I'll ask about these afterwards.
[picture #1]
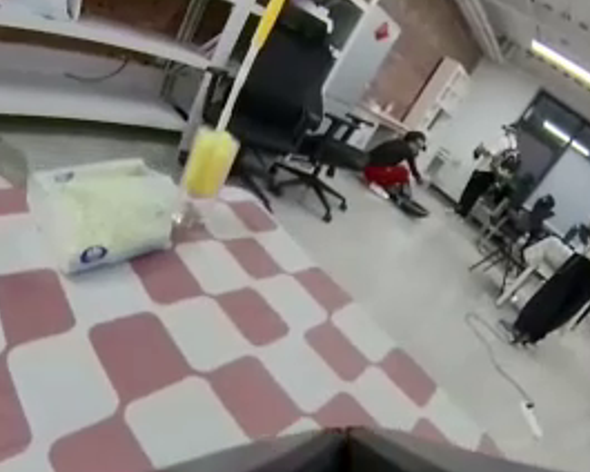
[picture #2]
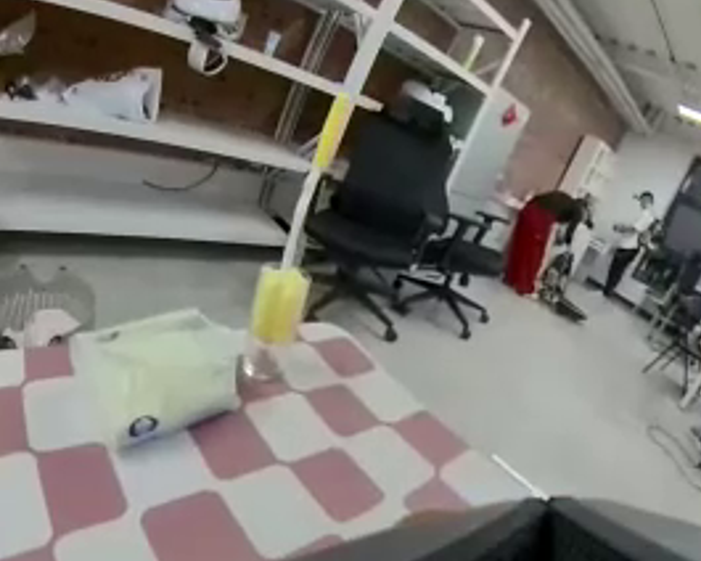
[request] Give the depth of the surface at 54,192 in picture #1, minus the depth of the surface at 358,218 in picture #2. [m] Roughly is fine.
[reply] -1.8 meters
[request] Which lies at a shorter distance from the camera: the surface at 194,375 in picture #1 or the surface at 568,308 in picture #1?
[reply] The surface at 194,375 in picture #1
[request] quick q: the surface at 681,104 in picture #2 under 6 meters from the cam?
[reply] Yes
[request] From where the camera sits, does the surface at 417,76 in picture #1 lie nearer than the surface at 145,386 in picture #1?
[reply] No
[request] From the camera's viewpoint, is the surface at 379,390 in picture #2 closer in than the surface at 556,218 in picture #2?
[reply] Yes
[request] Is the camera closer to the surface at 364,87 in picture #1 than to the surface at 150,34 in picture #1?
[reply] No
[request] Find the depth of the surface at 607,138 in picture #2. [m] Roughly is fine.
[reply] 4.6 meters
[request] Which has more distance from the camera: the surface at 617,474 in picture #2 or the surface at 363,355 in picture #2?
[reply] The surface at 617,474 in picture #2
